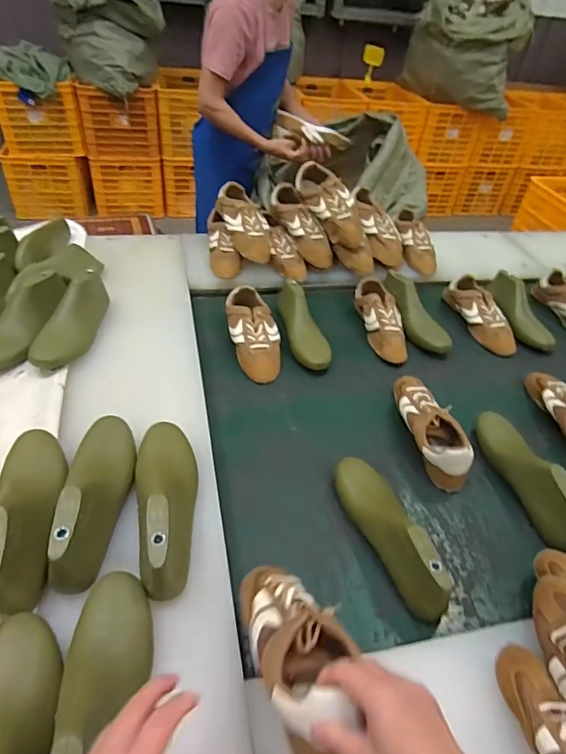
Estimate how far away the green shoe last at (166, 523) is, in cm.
63.7
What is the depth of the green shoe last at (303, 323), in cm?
104.0
